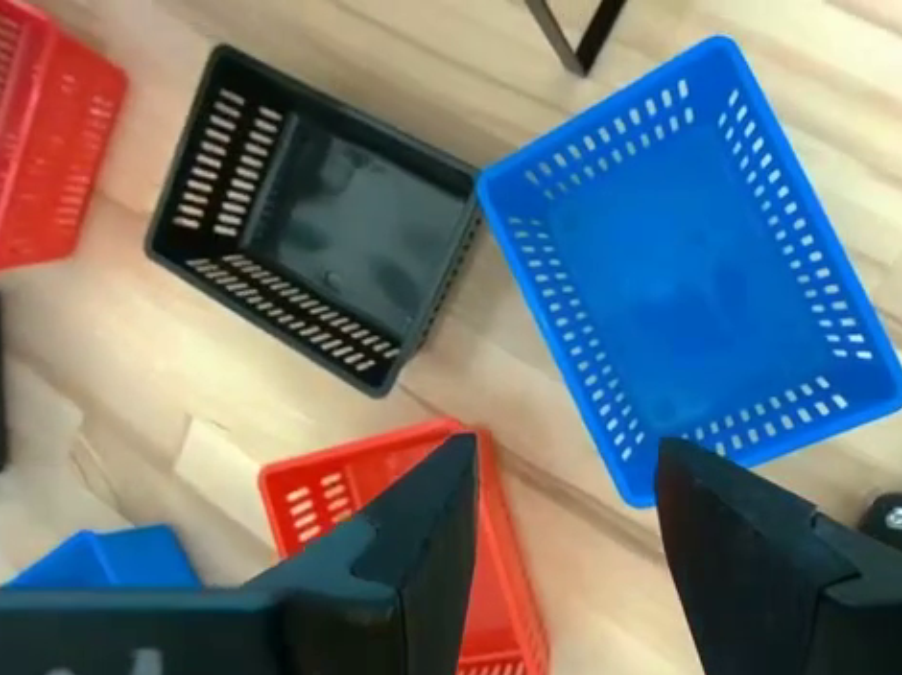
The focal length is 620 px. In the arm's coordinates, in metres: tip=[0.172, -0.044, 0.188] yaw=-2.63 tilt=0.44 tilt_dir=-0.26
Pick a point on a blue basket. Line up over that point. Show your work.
Blue basket: pixel (693, 288)
Going straight down, the gripper lands at: (676, 368)
Error right in the image ≈ 0.007 m
Error up in the image ≈ 0.039 m
Image right, in the arm's axes = (cos(yaw), sin(yaw)) = (cos(-2.63), sin(-2.63)) = (-0.872, -0.490)
Image up, in the arm's axes = (-sin(yaw), cos(yaw)) = (0.490, -0.872)
Move = error right × image right + error up × image up = 0.007 × (-0.872, -0.490) + 0.039 × (0.490, -0.872) = (0.013, -0.037) m
Target = tip + move = (0.172, -0.044) + (0.013, -0.037) = (0.185, -0.081) m
Distance to move = √(0.013² + (-0.037)²) = 0.039 m
Lined up already (within 0.02 m)? 0.039 ≥ 0.02, so no
